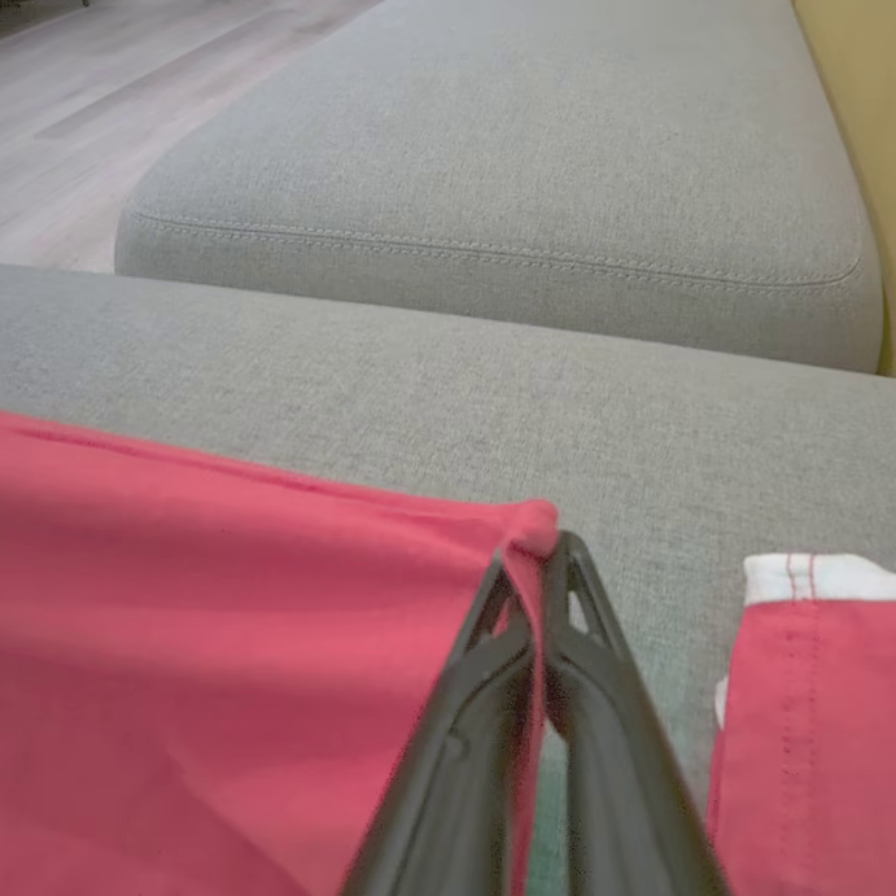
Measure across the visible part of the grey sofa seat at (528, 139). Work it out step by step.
True span ≈ 48.0 cm
Edge pixels: (237, 102), (854, 182)
Span in pixels = √((854 − 237)² + (182 − 102)²) = 622 px
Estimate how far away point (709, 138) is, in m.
0.462
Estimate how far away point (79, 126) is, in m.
1.442
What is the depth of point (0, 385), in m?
0.231
